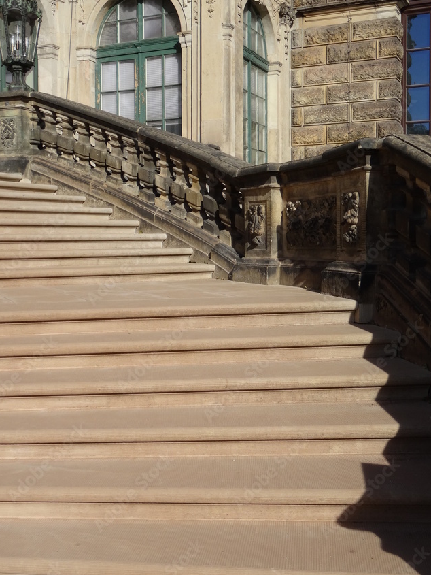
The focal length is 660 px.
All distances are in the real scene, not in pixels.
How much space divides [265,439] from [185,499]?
601 millimetres

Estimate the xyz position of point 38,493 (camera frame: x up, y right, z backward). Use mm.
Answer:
(-996, -860, -3243)

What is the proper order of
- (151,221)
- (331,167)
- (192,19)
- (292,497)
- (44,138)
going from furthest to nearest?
(192,19) > (44,138) > (151,221) > (331,167) > (292,497)

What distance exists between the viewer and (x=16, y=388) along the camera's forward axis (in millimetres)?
4026

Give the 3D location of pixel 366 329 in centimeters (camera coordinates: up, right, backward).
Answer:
(-28, 102, -447)

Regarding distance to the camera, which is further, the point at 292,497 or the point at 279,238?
the point at 279,238

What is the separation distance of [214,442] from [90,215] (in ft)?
14.7

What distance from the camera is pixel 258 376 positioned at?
400 cm

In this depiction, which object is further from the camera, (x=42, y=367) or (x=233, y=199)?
(x=233, y=199)

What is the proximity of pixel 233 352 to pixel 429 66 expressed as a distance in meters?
9.82

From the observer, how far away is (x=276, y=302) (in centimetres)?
482

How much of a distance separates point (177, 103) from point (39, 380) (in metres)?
8.74

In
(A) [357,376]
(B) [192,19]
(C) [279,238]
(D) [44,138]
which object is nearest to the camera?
(A) [357,376]

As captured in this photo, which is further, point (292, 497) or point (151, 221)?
point (151, 221)

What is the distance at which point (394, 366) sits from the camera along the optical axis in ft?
13.0

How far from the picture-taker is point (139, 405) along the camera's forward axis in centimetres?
397

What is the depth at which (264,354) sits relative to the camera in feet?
14.0

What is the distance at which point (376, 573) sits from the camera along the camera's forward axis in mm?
2595

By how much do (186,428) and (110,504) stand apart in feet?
1.95

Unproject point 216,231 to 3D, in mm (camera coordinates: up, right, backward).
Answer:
(579, 10, -6767)

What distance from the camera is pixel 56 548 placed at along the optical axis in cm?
292

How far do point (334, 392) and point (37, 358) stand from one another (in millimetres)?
1938

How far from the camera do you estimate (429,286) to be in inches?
159
